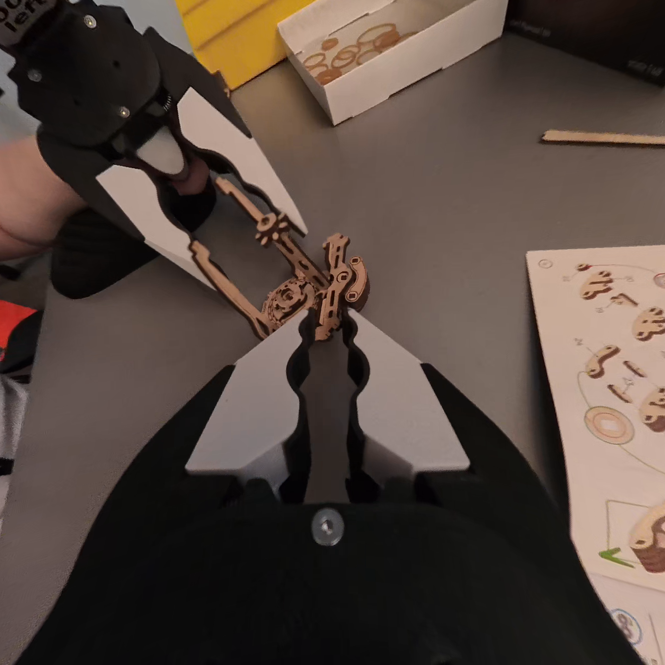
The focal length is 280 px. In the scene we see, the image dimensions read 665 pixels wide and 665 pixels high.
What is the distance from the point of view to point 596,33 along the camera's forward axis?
19.7 centimetres

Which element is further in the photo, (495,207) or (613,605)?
(495,207)

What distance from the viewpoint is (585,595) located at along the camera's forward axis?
45mm

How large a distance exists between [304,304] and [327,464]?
91 mm

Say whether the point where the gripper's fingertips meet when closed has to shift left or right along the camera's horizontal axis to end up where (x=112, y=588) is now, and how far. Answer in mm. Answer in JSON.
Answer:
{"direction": "left", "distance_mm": 32}

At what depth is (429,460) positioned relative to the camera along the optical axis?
65 millimetres

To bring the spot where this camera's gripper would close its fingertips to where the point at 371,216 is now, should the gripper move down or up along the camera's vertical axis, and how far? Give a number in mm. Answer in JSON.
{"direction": "up", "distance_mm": 74}

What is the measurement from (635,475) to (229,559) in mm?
142

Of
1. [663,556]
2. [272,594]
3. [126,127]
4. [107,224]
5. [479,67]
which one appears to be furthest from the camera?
[107,224]

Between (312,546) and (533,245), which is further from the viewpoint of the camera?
(533,245)

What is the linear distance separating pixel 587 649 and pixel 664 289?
0.170m

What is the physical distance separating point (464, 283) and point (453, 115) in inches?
6.37

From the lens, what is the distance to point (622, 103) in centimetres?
18.6

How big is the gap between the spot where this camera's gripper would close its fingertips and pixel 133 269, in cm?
22.3

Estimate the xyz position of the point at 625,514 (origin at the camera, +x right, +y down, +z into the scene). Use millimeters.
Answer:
(105, 65, 100)

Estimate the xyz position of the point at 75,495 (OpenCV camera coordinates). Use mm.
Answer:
(-167, 106, 182)

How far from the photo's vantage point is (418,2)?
319 mm

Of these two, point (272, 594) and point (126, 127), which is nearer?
point (272, 594)

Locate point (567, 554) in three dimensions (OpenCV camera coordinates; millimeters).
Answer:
(42, 40, 50)

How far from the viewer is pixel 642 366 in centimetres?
12.0

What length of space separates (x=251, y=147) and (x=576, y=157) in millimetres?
208

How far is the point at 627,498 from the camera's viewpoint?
10.1 cm

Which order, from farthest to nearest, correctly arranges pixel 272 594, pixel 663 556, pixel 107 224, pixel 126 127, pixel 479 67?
1. pixel 107 224
2. pixel 479 67
3. pixel 126 127
4. pixel 663 556
5. pixel 272 594

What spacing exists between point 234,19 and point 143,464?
45.8 centimetres

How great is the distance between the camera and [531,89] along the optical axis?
215 millimetres

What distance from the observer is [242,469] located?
63 mm

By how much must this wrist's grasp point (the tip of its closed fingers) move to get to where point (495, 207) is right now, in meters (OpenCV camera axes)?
(0.108, -0.068, 0.029)
